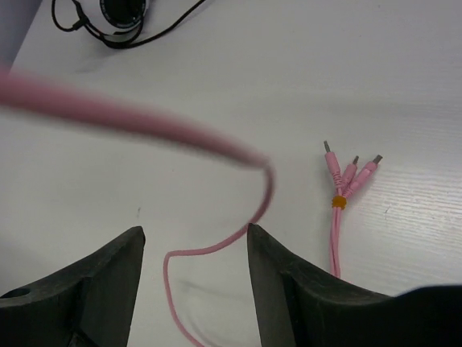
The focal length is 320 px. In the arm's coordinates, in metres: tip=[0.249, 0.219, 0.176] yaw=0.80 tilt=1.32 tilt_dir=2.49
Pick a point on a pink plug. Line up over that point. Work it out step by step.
Pink plug: at (366, 172)
Going straight down, the gripper lands at: (280, 278)
Gap right in the image: about 0.085 m
Gap up in the image: about 0.078 m
Image right, in the arm's axes = (cos(yaw), sin(yaw)) = (cos(0.80), sin(0.80)) = (0.697, 0.717)
Image up, in the arm's axes = (-sin(yaw), cos(yaw)) = (-0.717, 0.697)
Move = gap right * image right + gap up * image up = 0.085 * (0.697, 0.717) + 0.078 * (-0.717, 0.697) = (0.003, 0.115) m
Goal = tip + move = (0.249, 0.219) + (0.003, 0.115) = (0.252, 0.334) m
Length of the move = sqrt(0.003^2 + 0.115^2) = 0.115 m
Lined up before the move (within 0.02 m)? 0.115 >= 0.02, so no
